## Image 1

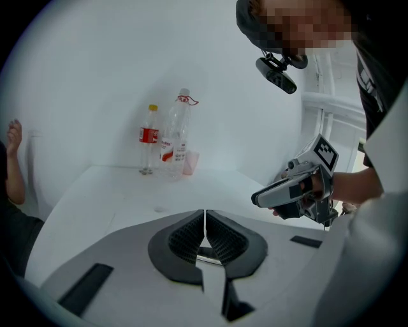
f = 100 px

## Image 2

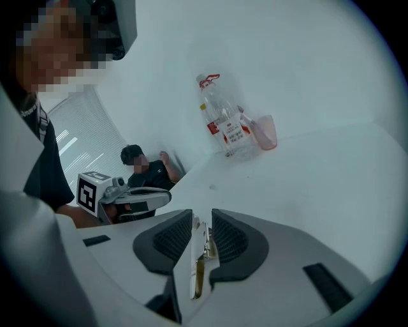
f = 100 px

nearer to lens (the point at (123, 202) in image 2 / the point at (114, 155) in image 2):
the point at (123, 202) in image 2
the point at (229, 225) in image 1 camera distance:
7.2 centimeters
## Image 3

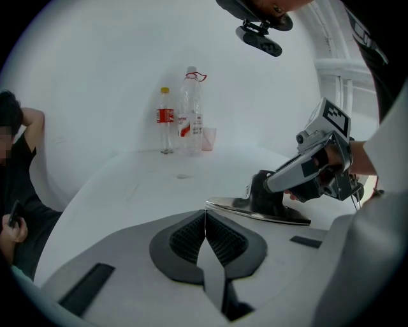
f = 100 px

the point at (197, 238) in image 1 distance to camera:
8.9 centimeters
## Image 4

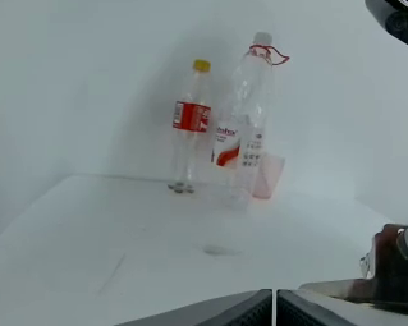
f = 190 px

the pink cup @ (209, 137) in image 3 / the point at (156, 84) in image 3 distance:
31.8 centimeters
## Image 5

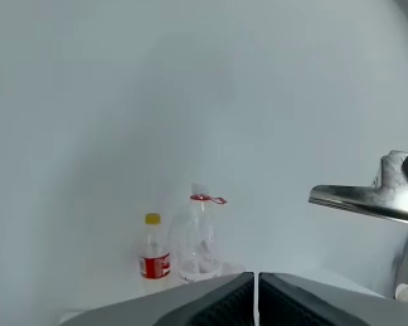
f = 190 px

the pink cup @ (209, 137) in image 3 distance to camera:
41.0 centimeters
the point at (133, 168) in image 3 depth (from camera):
25.2 centimeters
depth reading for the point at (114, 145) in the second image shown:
96.3 centimeters
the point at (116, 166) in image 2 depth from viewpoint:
96.3 centimeters
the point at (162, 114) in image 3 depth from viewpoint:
30.9 centimeters
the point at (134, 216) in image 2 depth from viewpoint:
15.6 centimeters
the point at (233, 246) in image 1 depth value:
6.4 centimeters
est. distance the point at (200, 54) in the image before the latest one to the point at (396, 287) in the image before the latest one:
50.6 centimeters
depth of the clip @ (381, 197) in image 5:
11.7 centimeters
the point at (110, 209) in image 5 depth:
39.5 centimeters
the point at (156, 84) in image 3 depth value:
30.1 centimeters
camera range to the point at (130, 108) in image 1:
28.6 centimeters
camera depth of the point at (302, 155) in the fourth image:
48.3 centimeters
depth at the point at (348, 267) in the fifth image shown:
57.7 centimeters
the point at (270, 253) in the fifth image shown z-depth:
48.6 centimeters
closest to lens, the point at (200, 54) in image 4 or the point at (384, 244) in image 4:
the point at (384, 244) in image 4
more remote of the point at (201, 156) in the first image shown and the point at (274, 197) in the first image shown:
the point at (201, 156) in the first image shown
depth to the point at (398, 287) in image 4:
7.8 centimeters
